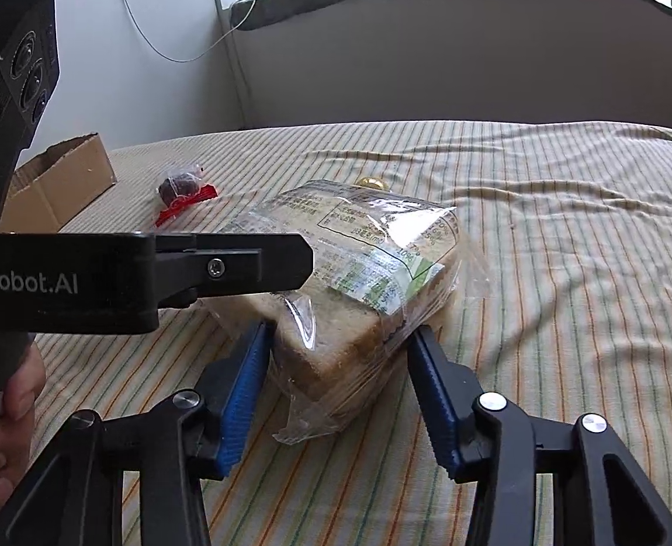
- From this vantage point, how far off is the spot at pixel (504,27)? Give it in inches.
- 20.0in from the camera.
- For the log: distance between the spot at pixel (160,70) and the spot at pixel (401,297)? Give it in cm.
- That's roughly 68.5cm.
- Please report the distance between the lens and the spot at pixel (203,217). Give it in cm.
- Depth: 24.8cm.
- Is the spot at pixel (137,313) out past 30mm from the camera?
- Yep.
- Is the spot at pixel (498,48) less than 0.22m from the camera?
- Nope.
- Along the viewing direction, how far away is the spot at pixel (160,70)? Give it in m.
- Roughly 0.547m.
